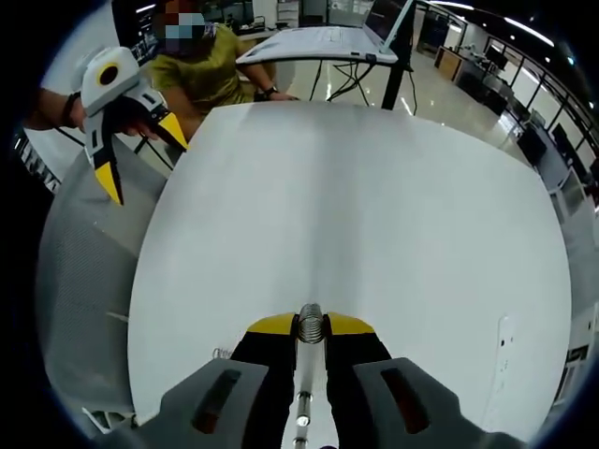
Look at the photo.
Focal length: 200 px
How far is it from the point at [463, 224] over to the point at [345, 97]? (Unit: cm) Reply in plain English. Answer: Just about 170.2 centimeters.
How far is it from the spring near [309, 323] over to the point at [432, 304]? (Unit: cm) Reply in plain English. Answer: Just about 18.6 centimeters.
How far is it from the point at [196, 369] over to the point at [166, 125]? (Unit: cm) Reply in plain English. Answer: Just about 27.6 centimeters.
